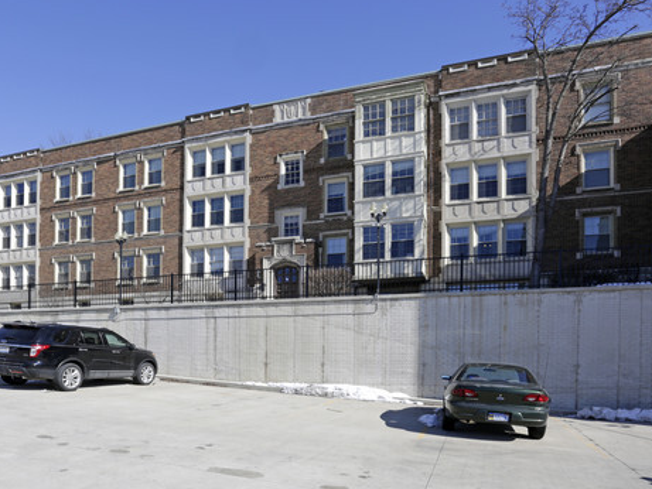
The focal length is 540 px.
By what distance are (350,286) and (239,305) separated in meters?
5.76

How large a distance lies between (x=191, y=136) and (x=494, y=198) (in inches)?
688

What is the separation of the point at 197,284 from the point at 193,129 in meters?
10.4

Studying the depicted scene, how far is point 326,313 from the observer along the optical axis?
1802cm

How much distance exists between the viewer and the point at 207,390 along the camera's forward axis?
1626 centimetres

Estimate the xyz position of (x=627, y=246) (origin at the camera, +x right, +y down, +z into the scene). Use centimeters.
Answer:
(1260, 11, 2347)

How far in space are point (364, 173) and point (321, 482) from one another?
2153cm

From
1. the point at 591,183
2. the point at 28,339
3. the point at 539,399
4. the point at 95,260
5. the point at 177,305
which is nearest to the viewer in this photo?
the point at 539,399

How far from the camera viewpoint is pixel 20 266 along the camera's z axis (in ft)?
121

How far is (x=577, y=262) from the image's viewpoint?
2371 centimetres

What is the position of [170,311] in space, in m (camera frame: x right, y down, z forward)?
(-6.03, 2.60, 20.61)

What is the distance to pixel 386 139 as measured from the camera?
26.5 meters

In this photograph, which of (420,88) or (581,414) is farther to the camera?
(420,88)

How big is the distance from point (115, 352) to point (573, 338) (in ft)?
42.1

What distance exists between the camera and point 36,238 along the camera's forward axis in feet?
119

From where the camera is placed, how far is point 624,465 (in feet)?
27.4

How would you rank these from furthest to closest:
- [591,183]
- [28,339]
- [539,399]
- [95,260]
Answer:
[95,260]
[591,183]
[28,339]
[539,399]

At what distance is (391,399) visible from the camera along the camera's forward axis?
52.0ft

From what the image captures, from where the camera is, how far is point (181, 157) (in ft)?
105

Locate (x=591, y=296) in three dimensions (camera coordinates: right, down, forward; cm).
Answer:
(730, 143, 1531)

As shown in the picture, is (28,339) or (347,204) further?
(347,204)

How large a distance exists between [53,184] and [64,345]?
26.3 m
